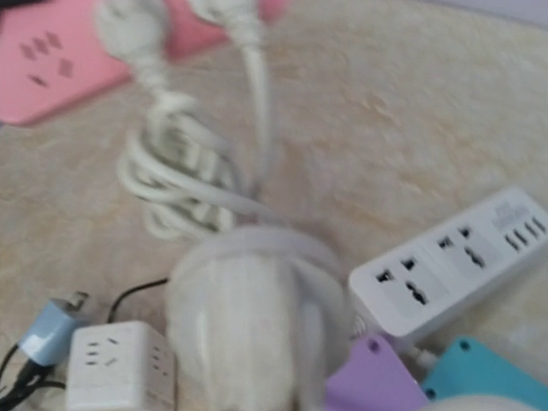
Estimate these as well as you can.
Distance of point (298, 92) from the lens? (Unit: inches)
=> roughly 18.1 in
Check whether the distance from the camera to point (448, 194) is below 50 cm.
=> yes
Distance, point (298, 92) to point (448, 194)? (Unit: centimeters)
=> roughly 19.2 cm
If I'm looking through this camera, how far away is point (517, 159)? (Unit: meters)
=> roughly 0.354 m
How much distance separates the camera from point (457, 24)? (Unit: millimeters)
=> roughly 479 mm
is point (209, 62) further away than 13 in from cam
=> yes
